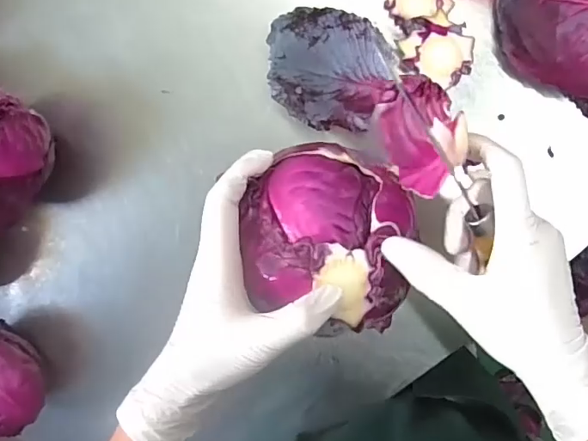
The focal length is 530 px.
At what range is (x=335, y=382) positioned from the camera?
423 millimetres

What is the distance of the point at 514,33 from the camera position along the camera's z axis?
351 millimetres

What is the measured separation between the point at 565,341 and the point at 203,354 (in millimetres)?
203

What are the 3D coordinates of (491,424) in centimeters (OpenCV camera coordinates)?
(18.0, 17.6, 42.7)

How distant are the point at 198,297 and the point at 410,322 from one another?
0.186 metres

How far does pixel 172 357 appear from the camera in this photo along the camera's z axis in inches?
11.58

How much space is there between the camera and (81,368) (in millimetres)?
457

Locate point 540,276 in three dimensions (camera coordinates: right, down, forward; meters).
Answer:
(0.130, 0.025, 0.256)

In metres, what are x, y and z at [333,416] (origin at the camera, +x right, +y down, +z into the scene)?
(0.034, 0.163, 0.424)

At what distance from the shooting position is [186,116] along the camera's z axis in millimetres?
402

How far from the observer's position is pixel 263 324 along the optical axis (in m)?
0.279

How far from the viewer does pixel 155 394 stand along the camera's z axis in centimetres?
28.8

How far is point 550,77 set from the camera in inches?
13.74

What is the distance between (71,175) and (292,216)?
0.766ft

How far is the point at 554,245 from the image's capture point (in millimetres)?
264
